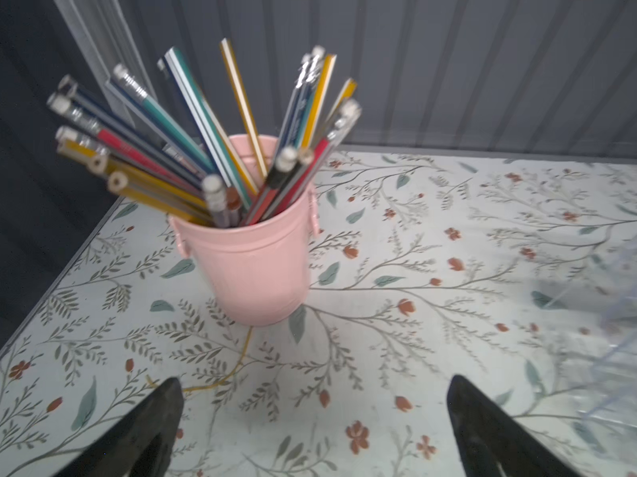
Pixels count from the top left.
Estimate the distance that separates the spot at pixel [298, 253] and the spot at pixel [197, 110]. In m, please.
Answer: 0.112m
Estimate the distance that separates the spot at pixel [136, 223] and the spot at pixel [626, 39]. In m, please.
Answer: 0.607m
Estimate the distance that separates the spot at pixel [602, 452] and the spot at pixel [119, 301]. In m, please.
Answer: 0.388m
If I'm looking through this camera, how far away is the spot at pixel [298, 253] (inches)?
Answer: 7.7in
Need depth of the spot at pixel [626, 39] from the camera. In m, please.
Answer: 0.321m
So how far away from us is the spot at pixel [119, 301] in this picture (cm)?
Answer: 24.6cm
